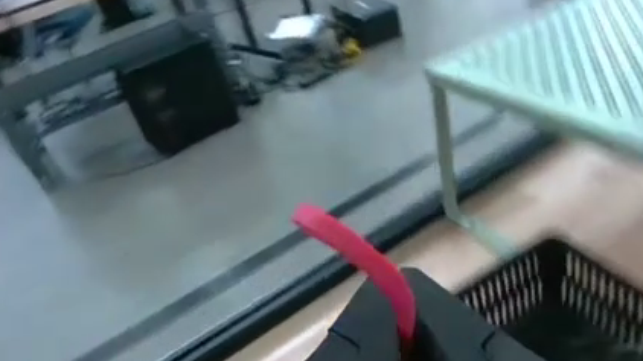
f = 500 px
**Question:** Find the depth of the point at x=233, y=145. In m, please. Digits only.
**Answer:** 2.633

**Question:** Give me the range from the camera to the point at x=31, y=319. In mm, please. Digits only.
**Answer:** 1855

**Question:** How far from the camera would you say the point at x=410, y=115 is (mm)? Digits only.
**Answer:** 2427

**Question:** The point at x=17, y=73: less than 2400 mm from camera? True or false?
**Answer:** False.

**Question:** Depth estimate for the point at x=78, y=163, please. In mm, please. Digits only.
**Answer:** 2915

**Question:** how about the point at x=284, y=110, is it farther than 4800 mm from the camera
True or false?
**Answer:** False.

